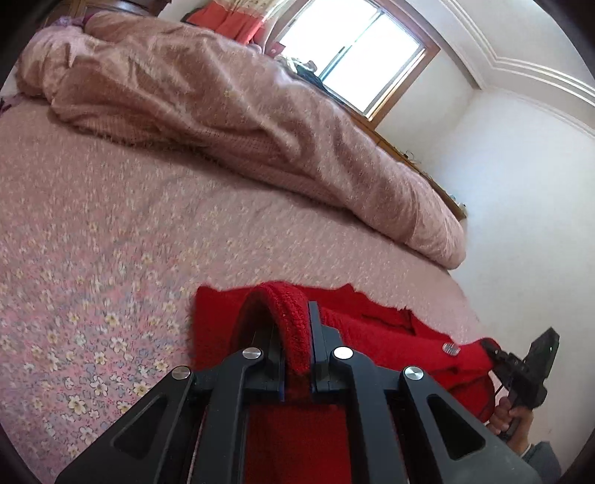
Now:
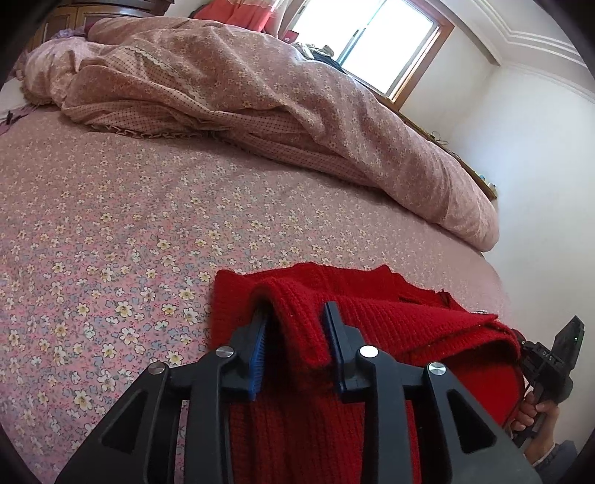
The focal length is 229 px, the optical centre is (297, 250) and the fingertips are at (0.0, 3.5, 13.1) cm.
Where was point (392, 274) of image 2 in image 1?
[356, 292]
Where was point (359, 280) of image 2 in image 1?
[324, 298]
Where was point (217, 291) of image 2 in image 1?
[197, 305]
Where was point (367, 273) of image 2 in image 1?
[331, 292]
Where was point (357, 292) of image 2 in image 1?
[325, 306]
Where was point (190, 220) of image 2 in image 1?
[171, 237]
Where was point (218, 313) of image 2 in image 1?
[198, 325]
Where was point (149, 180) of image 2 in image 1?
[133, 193]
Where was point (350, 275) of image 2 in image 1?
[316, 293]
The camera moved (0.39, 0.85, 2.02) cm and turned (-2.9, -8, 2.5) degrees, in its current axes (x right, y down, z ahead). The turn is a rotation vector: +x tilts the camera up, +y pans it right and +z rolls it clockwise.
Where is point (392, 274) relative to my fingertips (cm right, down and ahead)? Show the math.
Same point in image 1: (356, 292)
Lens distortion: small
Without the rotation = (356, 292) rotated by (2.9, 8, -2.5) degrees = (393, 278)
Shift in y = 278 - 274 = 4 px, too small to triangulate
Estimated depth: about 26.9 cm
Right of the camera: about 11.9 cm
Down from the camera: about 3.0 cm
From the fingertips = (right, down, depth) - fingertips = (11.9, 3.0, 26.9) - (0.0, 3.5, 13.1) = (11.9, -0.5, 13.8) cm
If I closed now, would that point be between the fingertips? no
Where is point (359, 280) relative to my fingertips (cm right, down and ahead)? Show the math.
Same point in image 1: (324, 298)
Lens distortion: small
Without the rotation = (324, 298) rotated by (2.9, 8, -2.5) degrees = (359, 285)
Shift in y = 285 - 280 = 5 px, too small to triangulate
Estimated depth: about 22.8 cm
Right of the camera: about 6.3 cm
Down from the camera: about 3.1 cm
From the fingertips = (right, down, depth) - fingertips = (6.3, 3.1, 22.8) - (0.0, 3.5, 13.1) = (6.3, -0.4, 9.7) cm
If I closed now, would that point be between the fingertips? no
